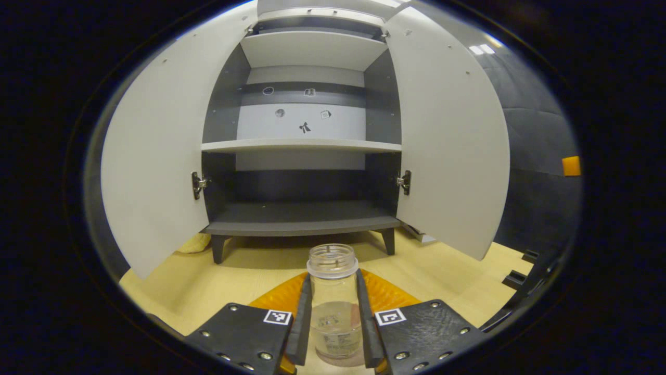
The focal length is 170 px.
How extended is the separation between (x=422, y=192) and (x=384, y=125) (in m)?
0.289

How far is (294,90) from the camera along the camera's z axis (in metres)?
0.542

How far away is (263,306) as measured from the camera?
81 millimetres

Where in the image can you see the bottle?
(333, 297)

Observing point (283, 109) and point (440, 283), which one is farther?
point (283, 109)

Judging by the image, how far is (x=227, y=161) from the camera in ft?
1.464

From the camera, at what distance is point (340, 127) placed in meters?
0.618

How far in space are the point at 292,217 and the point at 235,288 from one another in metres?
0.255

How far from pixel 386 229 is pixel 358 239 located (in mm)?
150

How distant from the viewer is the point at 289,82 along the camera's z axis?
0.527 meters

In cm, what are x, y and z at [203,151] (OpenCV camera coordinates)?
(-30.0, -10.1, 29.1)

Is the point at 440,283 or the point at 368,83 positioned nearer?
the point at 440,283

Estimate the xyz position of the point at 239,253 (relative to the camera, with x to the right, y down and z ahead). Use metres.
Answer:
(-0.280, 0.215, 0.410)

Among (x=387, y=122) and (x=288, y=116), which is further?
(x=288, y=116)

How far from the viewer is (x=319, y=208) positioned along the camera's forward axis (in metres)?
0.494

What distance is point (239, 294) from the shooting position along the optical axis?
257mm

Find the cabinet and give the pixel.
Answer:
[304,146]

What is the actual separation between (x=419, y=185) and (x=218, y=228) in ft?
1.514

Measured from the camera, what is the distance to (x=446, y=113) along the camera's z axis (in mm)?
221

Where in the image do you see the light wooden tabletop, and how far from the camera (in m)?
(234, 271), 0.332 m
